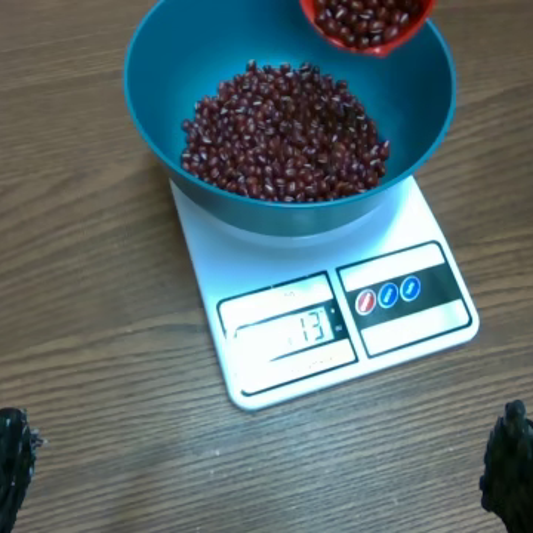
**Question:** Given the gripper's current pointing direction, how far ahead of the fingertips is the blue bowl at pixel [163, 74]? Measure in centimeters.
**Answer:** 22.1

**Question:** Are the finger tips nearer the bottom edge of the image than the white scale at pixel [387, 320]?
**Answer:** Yes.

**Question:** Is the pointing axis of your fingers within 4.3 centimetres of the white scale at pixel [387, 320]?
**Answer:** No.

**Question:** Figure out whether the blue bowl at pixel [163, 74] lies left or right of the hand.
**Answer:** left

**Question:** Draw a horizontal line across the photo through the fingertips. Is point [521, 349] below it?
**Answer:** No.

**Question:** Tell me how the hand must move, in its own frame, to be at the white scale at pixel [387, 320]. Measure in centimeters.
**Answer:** right 6.9; down 7.7; forward 16.5

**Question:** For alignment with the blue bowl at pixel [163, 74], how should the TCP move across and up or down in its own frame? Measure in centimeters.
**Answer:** left 5.9; up 5.1

